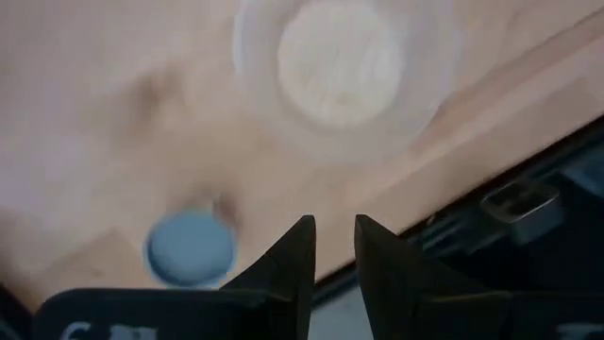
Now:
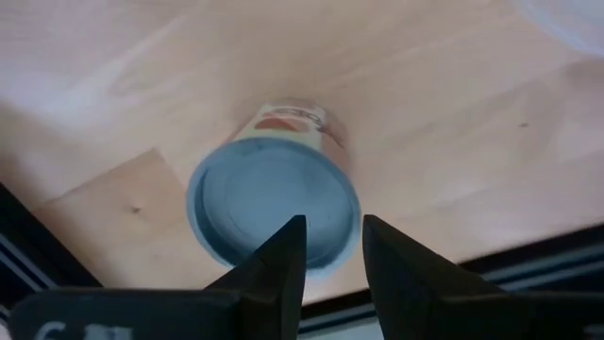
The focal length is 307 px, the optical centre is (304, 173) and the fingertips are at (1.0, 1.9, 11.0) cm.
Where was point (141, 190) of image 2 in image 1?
[104, 258]
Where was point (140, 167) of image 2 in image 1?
[102, 241]
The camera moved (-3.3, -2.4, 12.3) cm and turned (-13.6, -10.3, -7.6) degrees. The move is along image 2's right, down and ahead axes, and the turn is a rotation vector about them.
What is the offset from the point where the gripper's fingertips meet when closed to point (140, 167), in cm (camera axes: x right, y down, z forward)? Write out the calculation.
In image 1: (102, 241)
Lens distortion: small
With the camera's turn undone = (102, 241) rotated by (13.6, 10.3, 7.6) degrees = (174, 143)
Shift in x = 174 - 140 = 34 px
Pixels from centre = 174 - 304 = -130 px
Depth = (focal length * move right - pixels from centre * move ahead) / shift = (307 * (-3.3) - (-130) * 12.3) / 34 = (-1013.1 - (-1599)) / 34 = 585.9 / 34 = 17.2 cm
Right of the camera = (x - centre x) * depth / focal length = (140 - 304) * 17.2 / 307 = -9.2 cm
Down from the camera = (y - centre y) * depth / focal length = (167 - 173) * 17.2 / 307 = -0.3 cm
From the fingertips = (right, down, depth) - fingertips = (-9.2, -0.3, 17.2) - (1.0, 1.9, 11.0) = (-10.2, -2.2, 6.2) cm
Is that point where the fingertips would close? no
